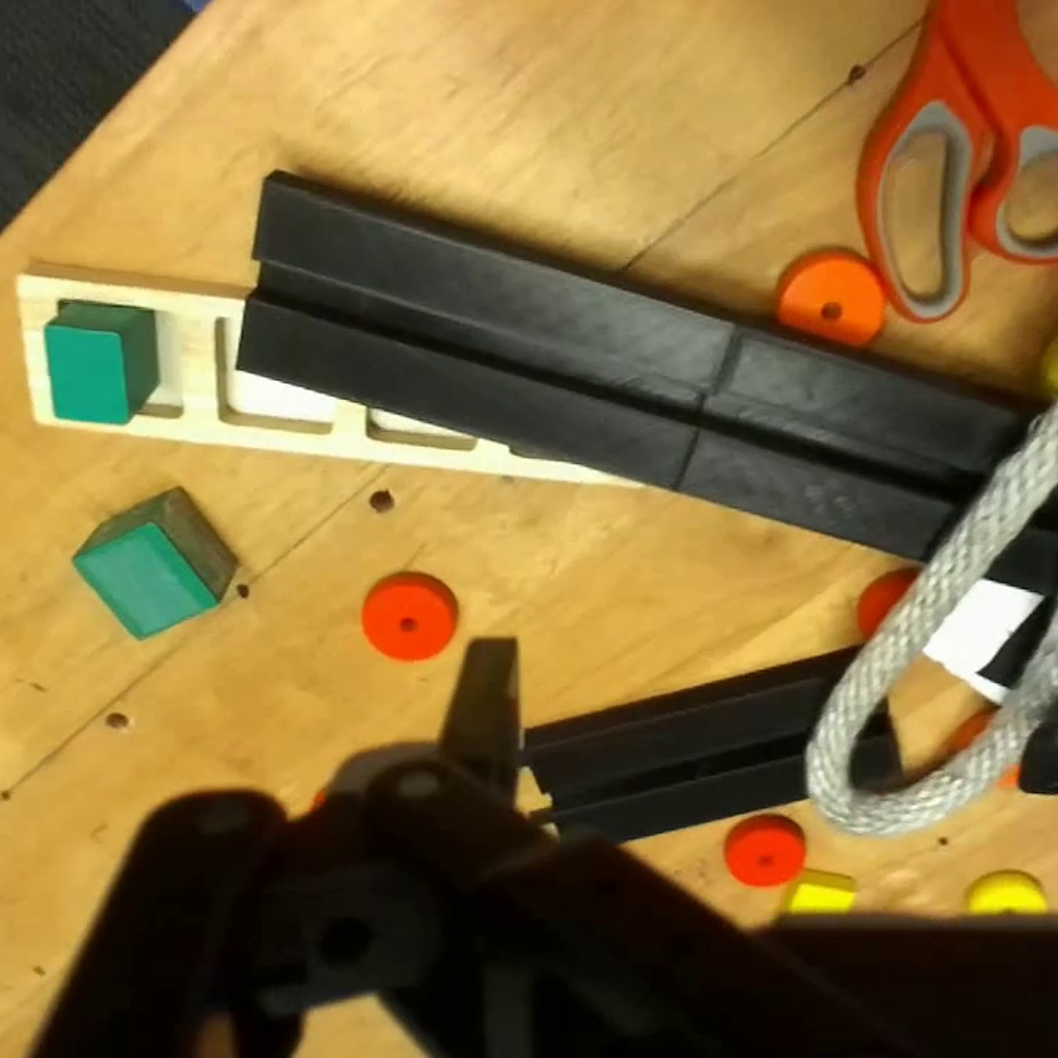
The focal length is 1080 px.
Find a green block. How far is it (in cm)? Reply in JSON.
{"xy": [156, 563], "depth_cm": 38.7}
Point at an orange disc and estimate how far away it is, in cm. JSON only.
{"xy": [410, 612], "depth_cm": 42.2}
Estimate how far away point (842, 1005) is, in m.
0.076
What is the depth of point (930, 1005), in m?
0.086
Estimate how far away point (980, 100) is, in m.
0.338
